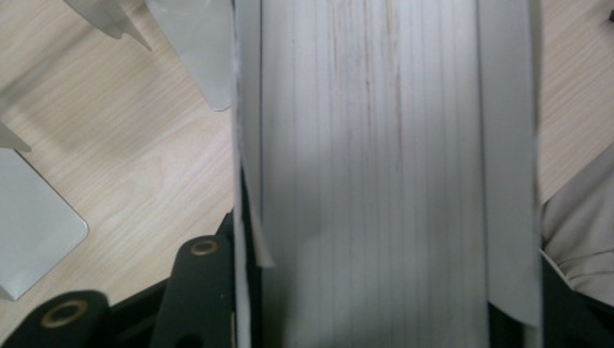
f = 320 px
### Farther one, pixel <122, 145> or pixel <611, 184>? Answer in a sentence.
The more distant is pixel <611, 184>.

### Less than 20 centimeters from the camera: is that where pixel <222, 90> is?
no

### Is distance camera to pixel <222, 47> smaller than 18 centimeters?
no

